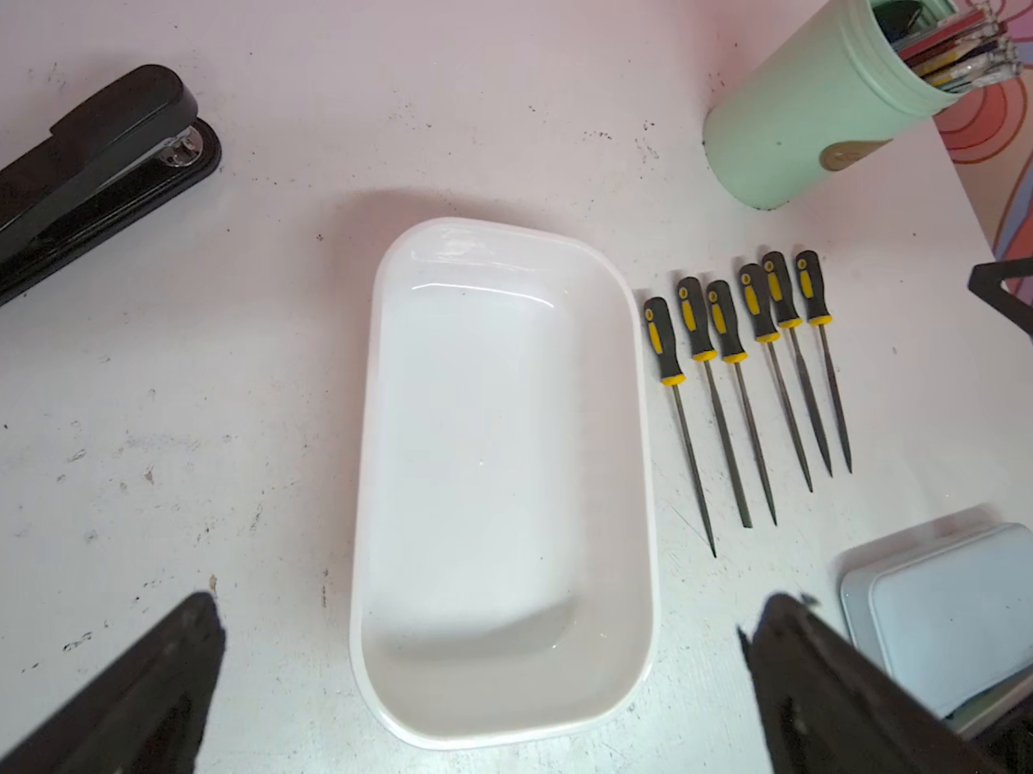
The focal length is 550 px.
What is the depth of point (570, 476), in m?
0.367
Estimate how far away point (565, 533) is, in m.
0.355
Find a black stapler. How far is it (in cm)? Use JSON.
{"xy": [129, 149], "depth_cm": 28.7}
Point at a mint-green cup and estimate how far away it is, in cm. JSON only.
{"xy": [836, 94], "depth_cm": 38.8}
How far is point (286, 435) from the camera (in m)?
0.318
